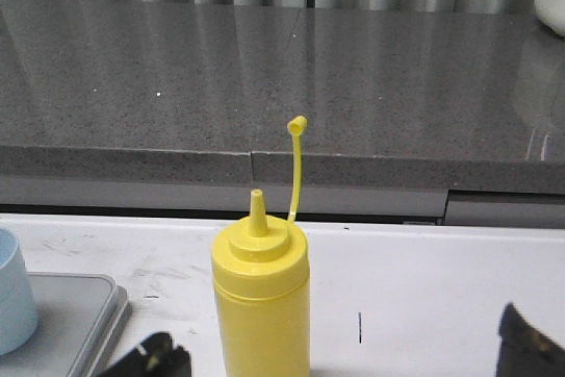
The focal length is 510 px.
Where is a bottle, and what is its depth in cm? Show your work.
Pixel: (260, 252)
Edges: (214, 277), (309, 275)
Size in the image = √((309 − 214)² + (277 − 275)²) = 95 px
Real size ≈ 5.9 cm
Depth = focal length × real size / size in the image = 510 × 5.9 / 95 = 31.7 cm
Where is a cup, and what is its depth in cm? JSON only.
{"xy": [19, 319], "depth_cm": 39.5}
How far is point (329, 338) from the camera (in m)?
0.47
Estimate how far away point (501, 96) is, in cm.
69.4
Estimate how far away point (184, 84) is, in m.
0.70
